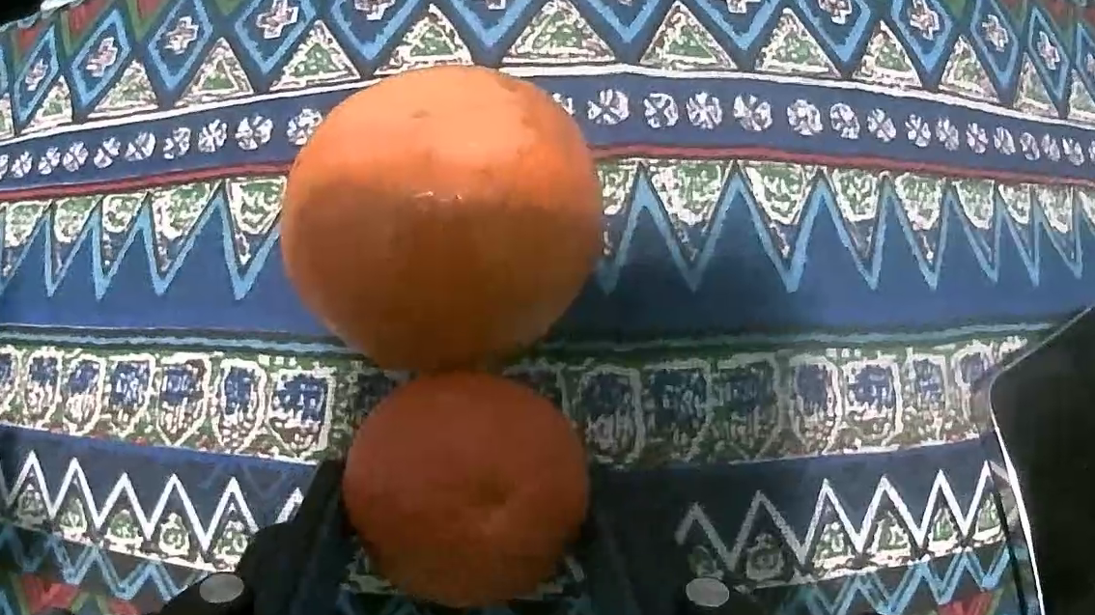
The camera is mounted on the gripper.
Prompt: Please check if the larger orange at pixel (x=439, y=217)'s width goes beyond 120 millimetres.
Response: No.

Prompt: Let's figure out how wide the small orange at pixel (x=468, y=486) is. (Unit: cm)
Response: About 4.2 centimetres.

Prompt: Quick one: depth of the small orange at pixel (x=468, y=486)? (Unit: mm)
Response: About 92 millimetres.

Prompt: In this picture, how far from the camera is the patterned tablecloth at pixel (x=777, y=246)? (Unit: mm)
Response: About 139 millimetres.

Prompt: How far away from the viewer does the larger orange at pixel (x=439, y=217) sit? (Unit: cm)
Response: About 9.7 centimetres.

